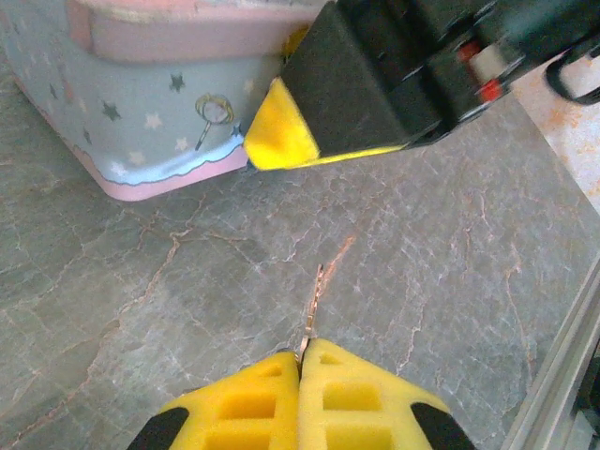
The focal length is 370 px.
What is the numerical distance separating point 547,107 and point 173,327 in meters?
0.72

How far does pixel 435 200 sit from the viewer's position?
36.6cm

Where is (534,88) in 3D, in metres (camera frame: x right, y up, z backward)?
(0.419, 0.241, -0.639)

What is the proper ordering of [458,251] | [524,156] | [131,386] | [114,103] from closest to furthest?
[114,103], [131,386], [458,251], [524,156]

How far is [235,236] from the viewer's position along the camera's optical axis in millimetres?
232

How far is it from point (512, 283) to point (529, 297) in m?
0.03

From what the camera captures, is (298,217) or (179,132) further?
(298,217)

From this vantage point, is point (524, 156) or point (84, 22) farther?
point (524, 156)

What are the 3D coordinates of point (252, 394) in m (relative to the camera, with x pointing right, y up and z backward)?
(-0.008, -0.033, -0.071)

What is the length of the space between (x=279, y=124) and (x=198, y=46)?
0.136 feet

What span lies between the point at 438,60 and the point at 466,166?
0.35 metres

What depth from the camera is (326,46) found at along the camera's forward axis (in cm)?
13.5

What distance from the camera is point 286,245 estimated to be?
0.25 meters

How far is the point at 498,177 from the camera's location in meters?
0.46

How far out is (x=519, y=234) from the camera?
42.9cm

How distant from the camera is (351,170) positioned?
12.48 inches

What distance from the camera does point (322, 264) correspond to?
258mm
